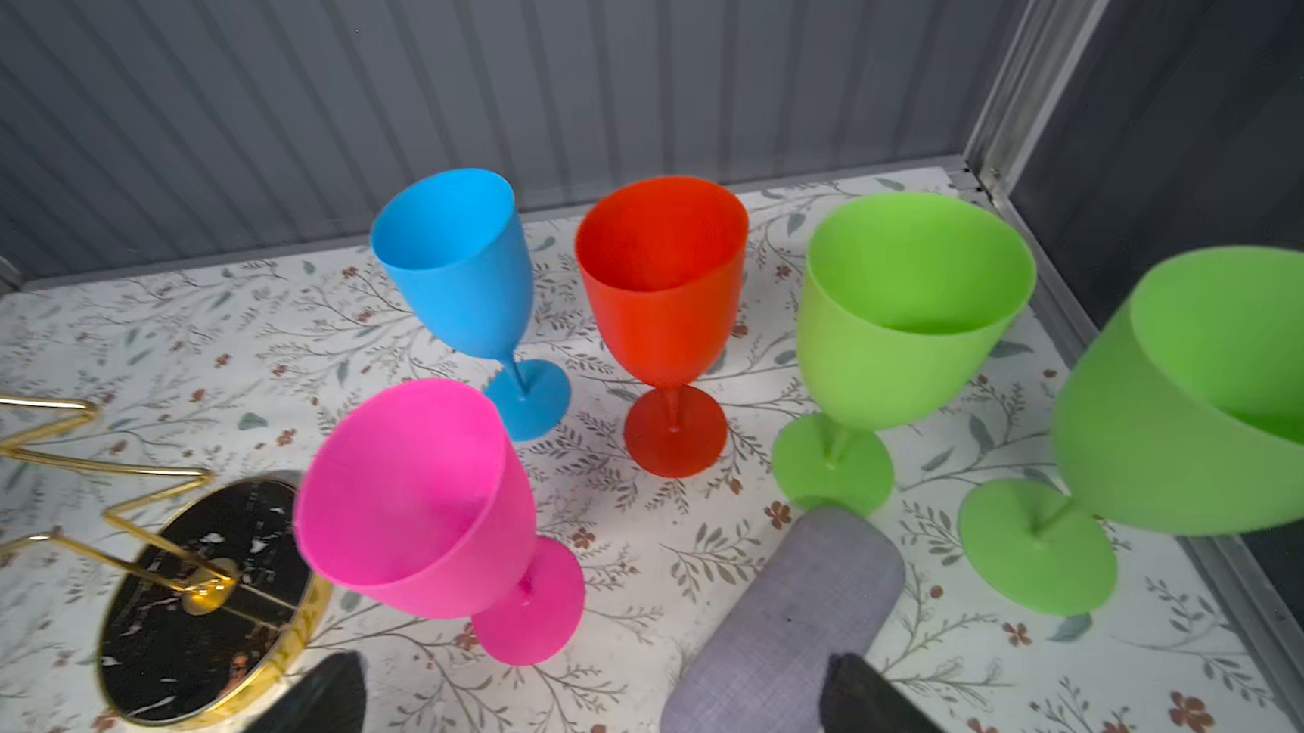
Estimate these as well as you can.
- With the gripper at the image centre, which of its sides is more likely to bump the small green goblet seen at x=920, y=273, right or left?
- right
- Suppose the blue goblet seen at x=466, y=273 and the small green goblet seen at x=920, y=273 swapped spots. In the image, which side of the blue goblet seen at x=466, y=273 would the small green goblet seen at x=920, y=273 then be on: left or right?
- left
